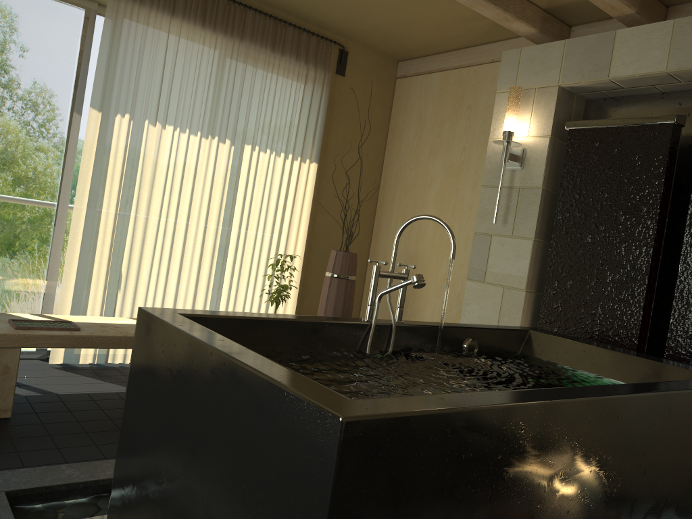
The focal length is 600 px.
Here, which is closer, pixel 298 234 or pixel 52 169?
pixel 52 169

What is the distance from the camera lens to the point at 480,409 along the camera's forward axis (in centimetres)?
128

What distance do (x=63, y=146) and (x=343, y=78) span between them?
219 cm

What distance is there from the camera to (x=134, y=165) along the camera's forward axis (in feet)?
12.8

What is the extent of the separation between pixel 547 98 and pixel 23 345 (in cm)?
313

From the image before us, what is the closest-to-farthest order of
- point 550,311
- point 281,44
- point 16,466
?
1. point 16,466
2. point 550,311
3. point 281,44

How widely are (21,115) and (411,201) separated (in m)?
2.83

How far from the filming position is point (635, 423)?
173 centimetres

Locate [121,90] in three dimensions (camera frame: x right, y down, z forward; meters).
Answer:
(-1.42, -1.01, 3.79)

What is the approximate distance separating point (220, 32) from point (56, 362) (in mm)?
2429

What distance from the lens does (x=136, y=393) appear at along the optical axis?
1.82m

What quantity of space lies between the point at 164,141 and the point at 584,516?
11.0 feet

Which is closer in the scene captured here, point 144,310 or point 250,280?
point 144,310

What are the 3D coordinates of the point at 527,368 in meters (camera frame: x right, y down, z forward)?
(0.77, 0.50, 2.56)

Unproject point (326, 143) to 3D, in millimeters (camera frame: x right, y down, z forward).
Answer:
(-161, -860, 4827)

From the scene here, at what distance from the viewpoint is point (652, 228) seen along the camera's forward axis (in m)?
3.05

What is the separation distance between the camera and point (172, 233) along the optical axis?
13.5 feet

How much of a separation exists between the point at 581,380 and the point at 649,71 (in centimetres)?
173

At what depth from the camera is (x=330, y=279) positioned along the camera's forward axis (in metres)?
4.11

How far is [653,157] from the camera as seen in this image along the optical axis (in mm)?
3084

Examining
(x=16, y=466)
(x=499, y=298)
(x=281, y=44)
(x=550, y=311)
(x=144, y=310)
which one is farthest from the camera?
(x=281, y=44)

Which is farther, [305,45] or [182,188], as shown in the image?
[305,45]

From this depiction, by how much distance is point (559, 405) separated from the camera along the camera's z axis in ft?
4.83
